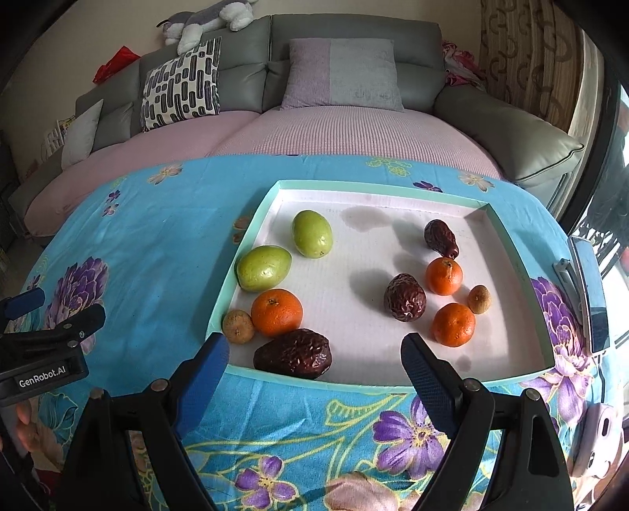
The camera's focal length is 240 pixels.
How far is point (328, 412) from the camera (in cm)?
14.9
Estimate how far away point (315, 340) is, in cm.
15.2
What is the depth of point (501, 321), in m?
0.180
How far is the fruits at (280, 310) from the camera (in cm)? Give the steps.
True span ≈ 3.9 cm
Opposite edges: (251, 321), (300, 303)
Apparent span = √((300 - 251)² + (321 - 303)²) = 52 px
Distance = focal length · true span / apparent span = 240 · 3.9 / 52 = 18.0 cm
